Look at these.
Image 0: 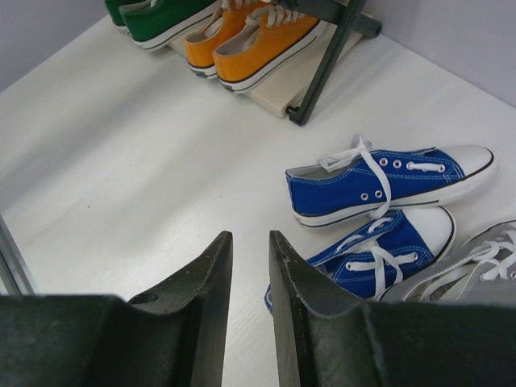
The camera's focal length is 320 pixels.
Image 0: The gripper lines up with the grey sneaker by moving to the right.
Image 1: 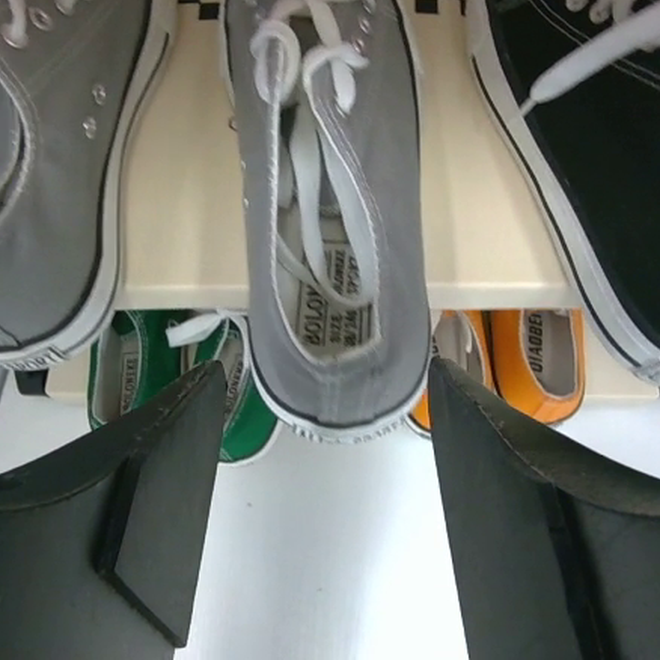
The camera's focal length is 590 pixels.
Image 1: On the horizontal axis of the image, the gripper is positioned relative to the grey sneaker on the right.
